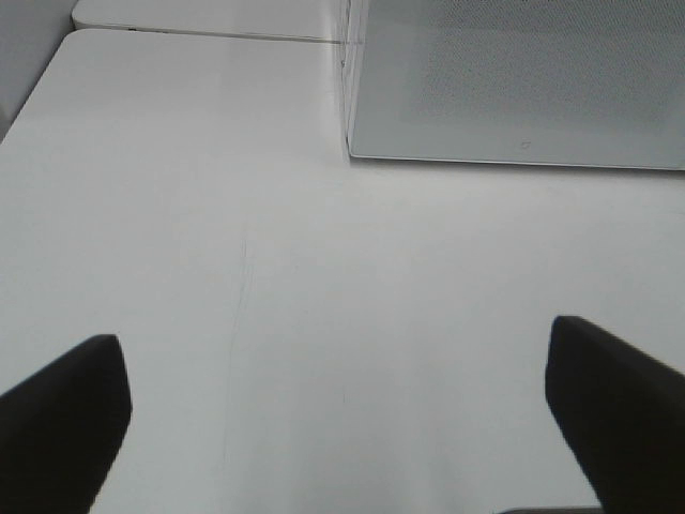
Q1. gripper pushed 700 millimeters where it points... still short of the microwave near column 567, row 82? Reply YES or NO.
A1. NO.

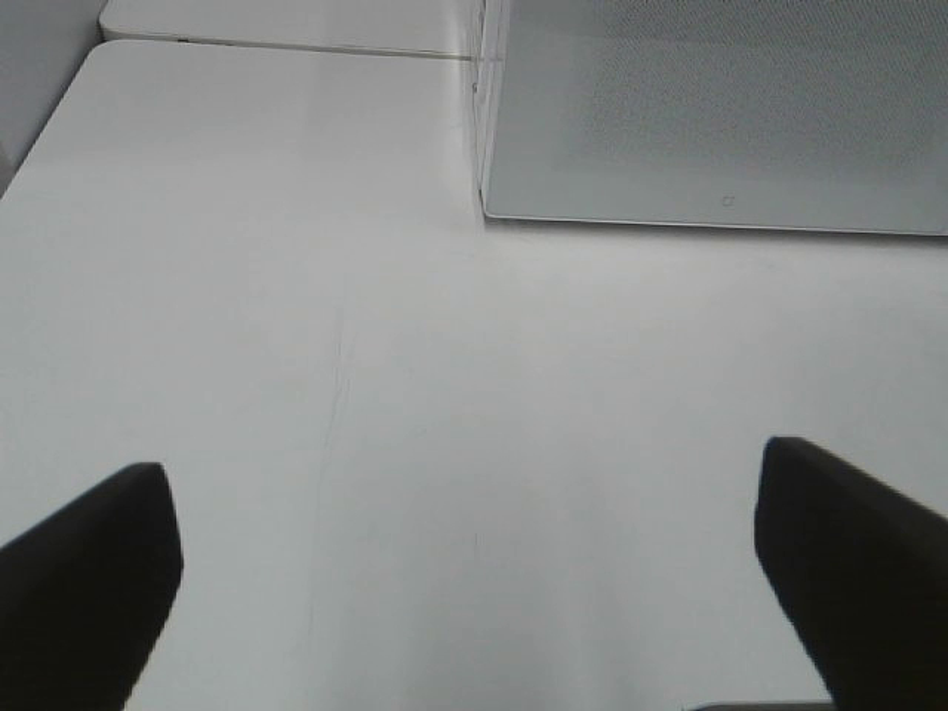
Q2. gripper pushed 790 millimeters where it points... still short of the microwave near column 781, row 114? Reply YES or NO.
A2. NO.

